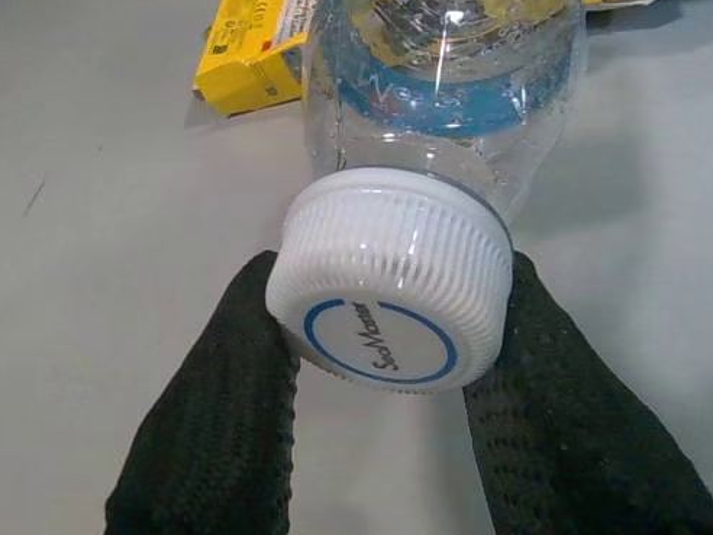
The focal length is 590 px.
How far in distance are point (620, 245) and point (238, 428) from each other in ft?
0.47

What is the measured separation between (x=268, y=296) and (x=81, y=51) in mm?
407

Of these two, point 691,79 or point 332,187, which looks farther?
point 691,79

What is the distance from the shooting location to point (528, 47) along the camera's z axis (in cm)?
10.4

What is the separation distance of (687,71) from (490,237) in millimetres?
194

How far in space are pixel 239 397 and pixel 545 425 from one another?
3.4 centimetres

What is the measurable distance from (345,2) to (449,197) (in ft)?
0.20

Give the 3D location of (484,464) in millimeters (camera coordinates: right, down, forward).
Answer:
(17, 26, 80)

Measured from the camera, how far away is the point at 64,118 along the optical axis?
1.103 ft

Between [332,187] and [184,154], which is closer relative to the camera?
[332,187]

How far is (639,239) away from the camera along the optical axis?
0.17 m

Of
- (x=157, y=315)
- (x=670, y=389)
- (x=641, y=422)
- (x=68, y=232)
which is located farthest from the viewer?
(x=68, y=232)

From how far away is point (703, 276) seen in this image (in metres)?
0.16

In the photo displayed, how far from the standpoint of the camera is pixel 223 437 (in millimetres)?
63

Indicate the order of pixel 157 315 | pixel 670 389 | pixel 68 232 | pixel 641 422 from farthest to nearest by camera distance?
1. pixel 68 232
2. pixel 157 315
3. pixel 670 389
4. pixel 641 422

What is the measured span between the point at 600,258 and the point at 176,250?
0.502ft

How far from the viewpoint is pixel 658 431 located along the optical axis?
64mm

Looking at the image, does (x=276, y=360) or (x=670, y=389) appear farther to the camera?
(x=670, y=389)

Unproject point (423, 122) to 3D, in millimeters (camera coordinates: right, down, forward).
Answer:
(11, -24, 98)

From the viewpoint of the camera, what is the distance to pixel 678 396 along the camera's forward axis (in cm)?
14.3

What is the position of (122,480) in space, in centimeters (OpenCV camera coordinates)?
(-2.5, 2.3, 6.3)

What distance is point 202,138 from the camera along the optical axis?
27.9 cm

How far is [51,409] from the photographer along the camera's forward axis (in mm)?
192
